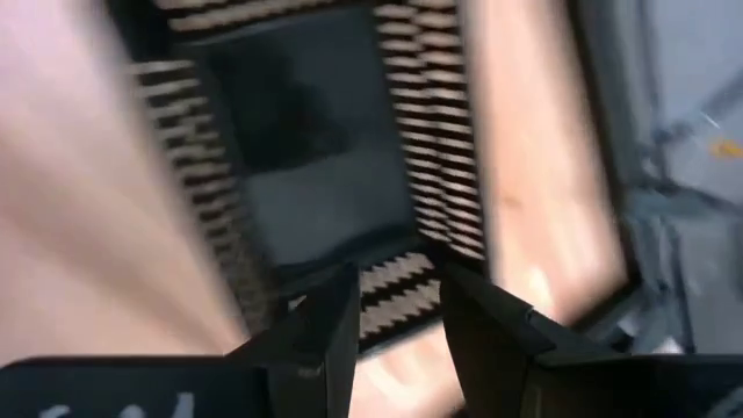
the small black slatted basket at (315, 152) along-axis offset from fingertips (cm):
8.4
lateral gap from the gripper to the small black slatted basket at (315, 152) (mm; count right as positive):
-37
